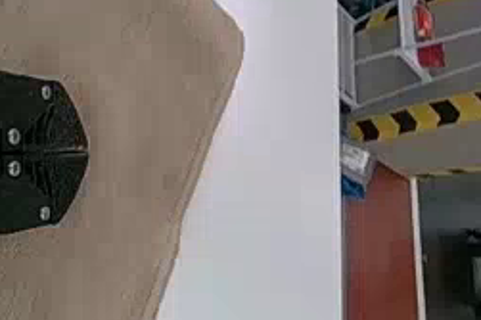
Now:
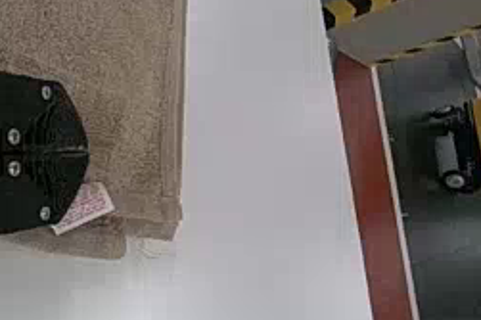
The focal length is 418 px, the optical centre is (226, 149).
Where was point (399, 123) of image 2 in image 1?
[435, 241]
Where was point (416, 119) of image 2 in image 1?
[454, 238]
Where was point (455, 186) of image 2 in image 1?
out of view
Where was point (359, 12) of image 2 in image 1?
[403, 129]
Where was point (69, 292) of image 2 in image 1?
out of view
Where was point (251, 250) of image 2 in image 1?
out of view
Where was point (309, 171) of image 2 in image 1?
out of view
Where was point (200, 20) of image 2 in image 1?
[187, 284]
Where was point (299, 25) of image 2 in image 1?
[311, 252]
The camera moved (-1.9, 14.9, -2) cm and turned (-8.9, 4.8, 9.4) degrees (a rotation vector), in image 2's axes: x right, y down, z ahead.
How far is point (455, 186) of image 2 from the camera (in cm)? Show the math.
Same point in image 1: out of view, so can't triangulate
Depth by eye ≈ 354.3 cm
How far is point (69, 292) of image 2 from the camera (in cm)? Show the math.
Same point in image 1: out of view, so can't triangulate
Depth by eye ≈ 19.6 cm
